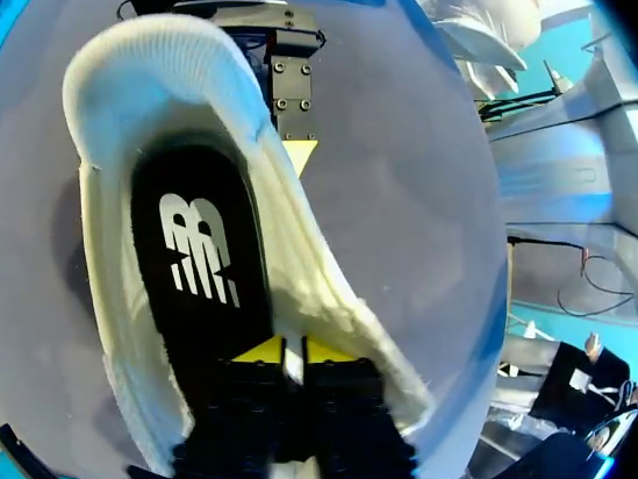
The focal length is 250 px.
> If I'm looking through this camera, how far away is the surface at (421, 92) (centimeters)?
That's 20.9 centimeters.
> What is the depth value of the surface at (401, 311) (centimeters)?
19.7 centimeters from the camera.
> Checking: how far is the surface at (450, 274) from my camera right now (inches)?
Around 8.7 inches.
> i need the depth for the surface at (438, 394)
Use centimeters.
Maybe 23.2 centimeters.
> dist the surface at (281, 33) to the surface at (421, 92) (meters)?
Roughly 0.186 meters.
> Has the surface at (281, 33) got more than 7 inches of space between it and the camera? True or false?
false
